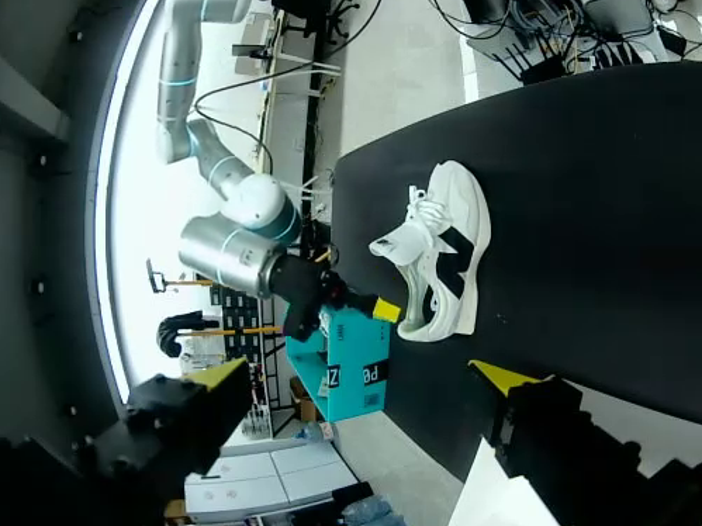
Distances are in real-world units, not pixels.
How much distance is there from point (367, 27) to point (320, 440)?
4.468 metres

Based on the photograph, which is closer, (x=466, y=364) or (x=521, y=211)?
(x=521, y=211)

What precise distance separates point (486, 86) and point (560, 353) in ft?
4.515

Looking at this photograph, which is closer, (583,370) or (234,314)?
(583,370)

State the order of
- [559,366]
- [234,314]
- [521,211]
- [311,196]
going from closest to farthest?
1. [559,366]
2. [521,211]
3. [234,314]
4. [311,196]

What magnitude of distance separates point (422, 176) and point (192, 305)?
3267mm

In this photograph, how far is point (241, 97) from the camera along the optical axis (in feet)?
9.638

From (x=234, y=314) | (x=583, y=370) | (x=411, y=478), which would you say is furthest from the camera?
(x=234, y=314)

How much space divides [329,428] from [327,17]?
4.804 metres

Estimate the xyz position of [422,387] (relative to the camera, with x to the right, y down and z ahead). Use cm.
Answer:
(15.1, 26.3, 57.5)

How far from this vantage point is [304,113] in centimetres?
336.6

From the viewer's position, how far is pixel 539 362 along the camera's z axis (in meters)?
0.334

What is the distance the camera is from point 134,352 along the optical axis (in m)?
2.801

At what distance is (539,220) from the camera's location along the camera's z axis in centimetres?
33.7

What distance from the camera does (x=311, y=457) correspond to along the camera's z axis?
2893 mm

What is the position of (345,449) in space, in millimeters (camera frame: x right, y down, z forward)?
(-69, 2097, 2865)

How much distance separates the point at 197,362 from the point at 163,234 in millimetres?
1593

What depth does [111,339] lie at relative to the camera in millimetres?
2448

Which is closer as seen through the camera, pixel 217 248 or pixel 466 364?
pixel 217 248

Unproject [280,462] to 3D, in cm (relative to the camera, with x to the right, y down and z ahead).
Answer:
(-80.9, 227.2, 276.3)

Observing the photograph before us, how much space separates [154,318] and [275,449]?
6.916 feet

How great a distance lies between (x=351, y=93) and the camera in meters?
2.526

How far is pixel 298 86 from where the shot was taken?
10.528ft
